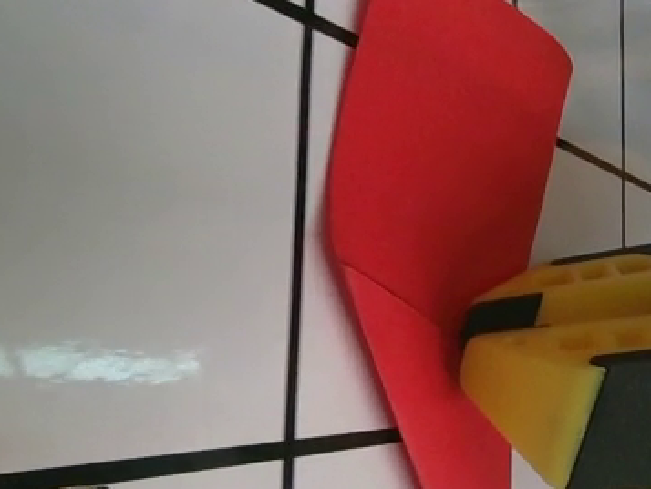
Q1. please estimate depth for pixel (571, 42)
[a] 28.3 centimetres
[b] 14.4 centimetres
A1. [a] 28.3 centimetres

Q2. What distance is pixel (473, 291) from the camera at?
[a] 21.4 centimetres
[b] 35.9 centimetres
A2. [a] 21.4 centimetres

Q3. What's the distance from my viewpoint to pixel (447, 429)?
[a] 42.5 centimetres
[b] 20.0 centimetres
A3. [b] 20.0 centimetres

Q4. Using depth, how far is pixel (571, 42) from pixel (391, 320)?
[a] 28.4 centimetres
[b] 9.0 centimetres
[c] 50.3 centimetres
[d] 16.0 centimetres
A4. [d] 16.0 centimetres

